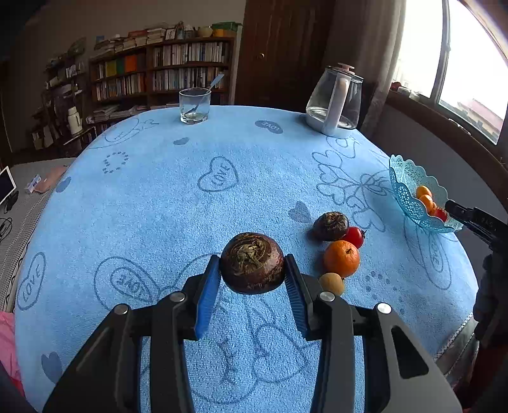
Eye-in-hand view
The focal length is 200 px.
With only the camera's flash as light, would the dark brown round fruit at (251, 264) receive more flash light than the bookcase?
Yes.
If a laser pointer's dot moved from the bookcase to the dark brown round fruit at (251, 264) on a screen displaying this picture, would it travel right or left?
Right.
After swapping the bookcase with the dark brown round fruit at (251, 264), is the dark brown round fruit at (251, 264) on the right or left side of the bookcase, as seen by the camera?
Left.
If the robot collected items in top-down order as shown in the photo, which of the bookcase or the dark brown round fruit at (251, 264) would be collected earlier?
The bookcase.
